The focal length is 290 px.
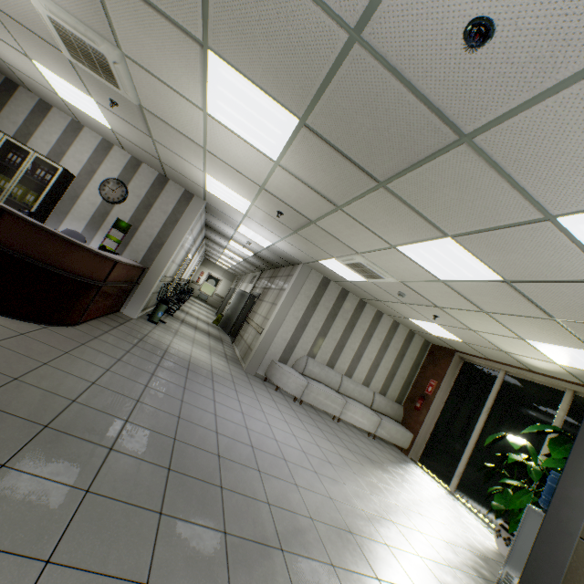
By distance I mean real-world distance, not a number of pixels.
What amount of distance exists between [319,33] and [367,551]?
4356mm

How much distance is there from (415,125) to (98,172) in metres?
7.06

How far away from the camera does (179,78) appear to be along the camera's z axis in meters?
3.07

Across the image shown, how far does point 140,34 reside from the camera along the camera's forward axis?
274 cm

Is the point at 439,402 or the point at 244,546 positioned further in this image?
the point at 439,402

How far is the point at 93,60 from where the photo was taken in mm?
3521

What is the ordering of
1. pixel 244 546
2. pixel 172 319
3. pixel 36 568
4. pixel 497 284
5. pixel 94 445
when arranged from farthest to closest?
pixel 172 319, pixel 497 284, pixel 94 445, pixel 244 546, pixel 36 568

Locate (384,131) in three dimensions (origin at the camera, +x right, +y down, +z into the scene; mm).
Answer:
(747, -1291, 2354)

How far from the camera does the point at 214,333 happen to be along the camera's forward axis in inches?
442

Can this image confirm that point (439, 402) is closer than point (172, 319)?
Yes

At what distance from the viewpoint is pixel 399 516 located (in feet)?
13.3

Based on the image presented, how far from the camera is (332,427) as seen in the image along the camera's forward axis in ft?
22.4

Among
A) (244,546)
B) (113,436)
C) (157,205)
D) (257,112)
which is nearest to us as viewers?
(244,546)

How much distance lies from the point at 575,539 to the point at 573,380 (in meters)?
3.90

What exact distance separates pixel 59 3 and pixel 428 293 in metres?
6.09

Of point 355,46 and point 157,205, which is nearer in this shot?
point 355,46

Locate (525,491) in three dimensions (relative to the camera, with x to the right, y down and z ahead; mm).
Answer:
(3758, 3214, 4707)

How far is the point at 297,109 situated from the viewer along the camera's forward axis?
2621 mm

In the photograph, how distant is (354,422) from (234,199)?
6.25m

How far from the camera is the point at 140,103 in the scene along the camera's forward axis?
13.5 ft

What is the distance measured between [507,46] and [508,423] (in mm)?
7592

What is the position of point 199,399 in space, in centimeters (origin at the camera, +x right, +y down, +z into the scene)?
(-137, 158, 430)

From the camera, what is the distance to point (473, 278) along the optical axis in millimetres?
3904
